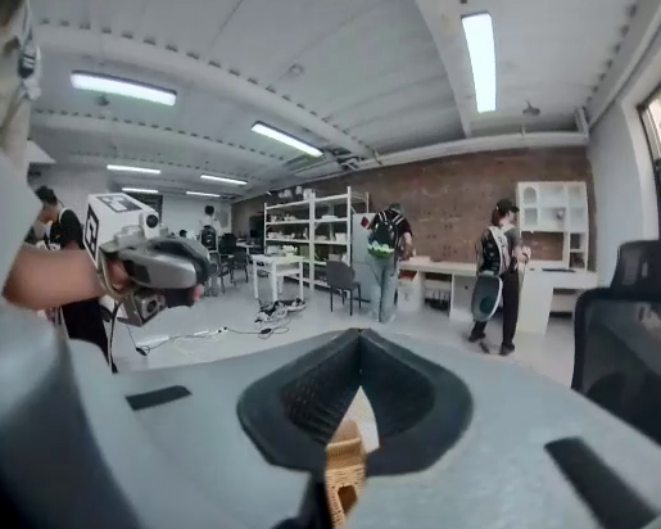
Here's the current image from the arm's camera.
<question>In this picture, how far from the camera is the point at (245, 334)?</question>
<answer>Somewhere near 226.5 centimetres.</answer>
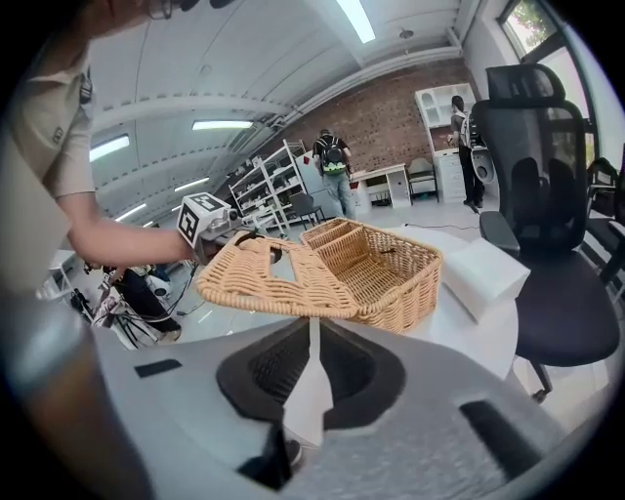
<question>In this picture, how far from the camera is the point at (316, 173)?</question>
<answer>Somewhere near 287.5 centimetres.</answer>
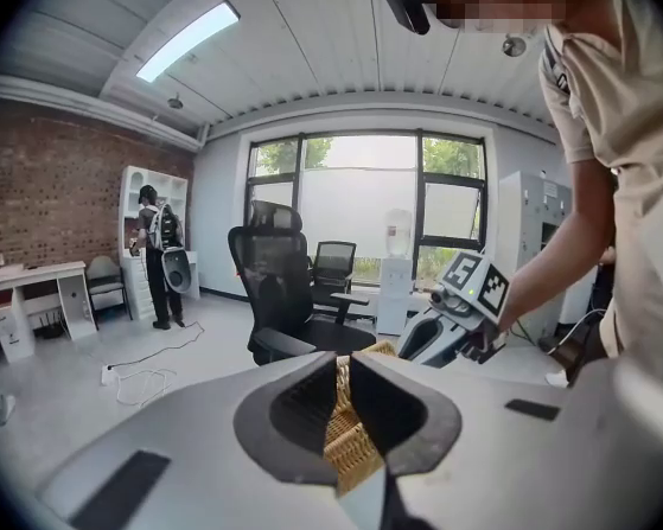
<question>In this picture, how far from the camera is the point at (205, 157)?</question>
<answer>Somewhere near 247.2 centimetres.</answer>
